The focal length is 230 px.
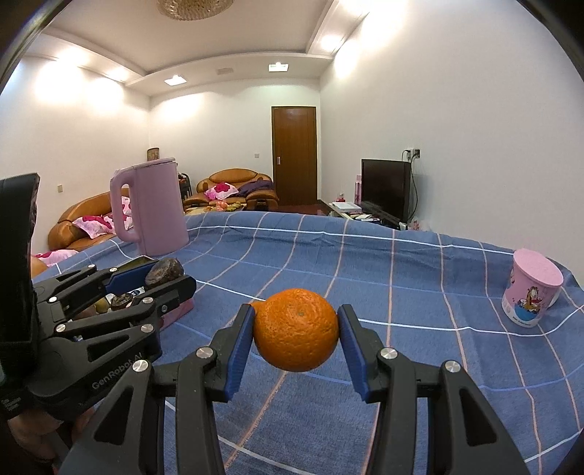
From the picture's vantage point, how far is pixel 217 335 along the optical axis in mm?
88

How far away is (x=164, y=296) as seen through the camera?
0.129 m

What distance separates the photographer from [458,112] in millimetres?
852

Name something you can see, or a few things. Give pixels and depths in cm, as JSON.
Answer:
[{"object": "dark fruit", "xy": [164, 272], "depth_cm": 14.5}]

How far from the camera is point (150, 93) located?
3034 mm

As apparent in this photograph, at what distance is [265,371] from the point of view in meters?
0.188

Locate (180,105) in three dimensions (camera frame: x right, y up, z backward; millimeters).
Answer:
(-2313, 2946, -3396)

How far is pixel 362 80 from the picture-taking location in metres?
1.926

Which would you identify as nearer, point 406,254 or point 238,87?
point 406,254

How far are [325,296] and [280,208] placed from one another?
4.019 metres

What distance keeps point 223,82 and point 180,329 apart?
4.853m

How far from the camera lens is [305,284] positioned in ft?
1.079

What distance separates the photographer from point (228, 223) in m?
0.498

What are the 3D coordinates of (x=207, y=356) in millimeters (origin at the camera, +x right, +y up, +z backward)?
(-31, -38, -70)

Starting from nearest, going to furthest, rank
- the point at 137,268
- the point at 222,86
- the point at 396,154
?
the point at 137,268, the point at 396,154, the point at 222,86

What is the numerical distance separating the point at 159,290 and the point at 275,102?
4.648 metres

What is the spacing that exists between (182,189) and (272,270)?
4016 millimetres

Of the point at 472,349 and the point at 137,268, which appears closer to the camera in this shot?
the point at 137,268
